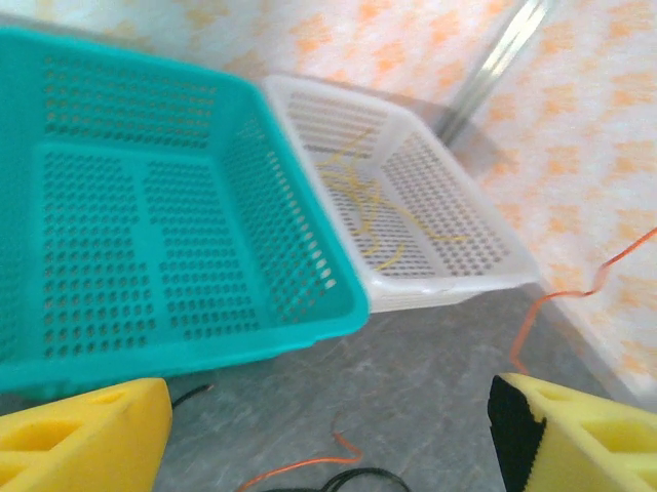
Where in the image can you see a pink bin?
no pink bin in view
Where in the image can you see the teal basket?
column 293, row 257
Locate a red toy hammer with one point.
not in the image
